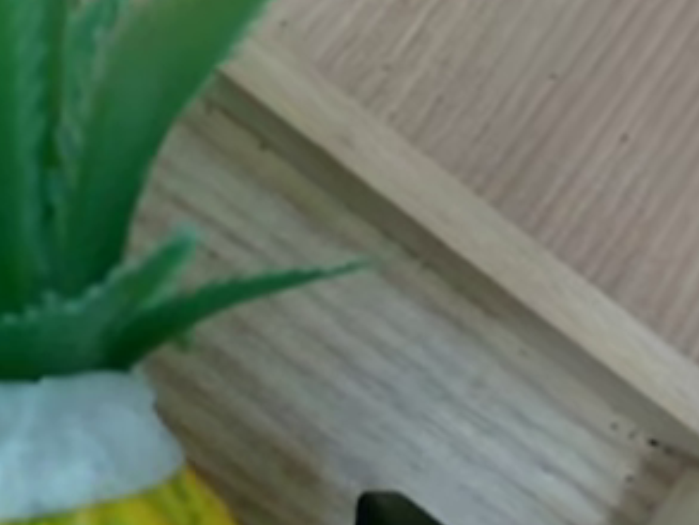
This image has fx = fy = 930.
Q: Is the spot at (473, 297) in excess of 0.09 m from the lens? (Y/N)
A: Y
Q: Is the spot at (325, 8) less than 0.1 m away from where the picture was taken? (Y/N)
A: N
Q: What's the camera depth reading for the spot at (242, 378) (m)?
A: 0.134 m
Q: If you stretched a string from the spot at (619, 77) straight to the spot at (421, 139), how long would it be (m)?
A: 0.036 m
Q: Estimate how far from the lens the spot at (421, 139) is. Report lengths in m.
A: 0.152 m
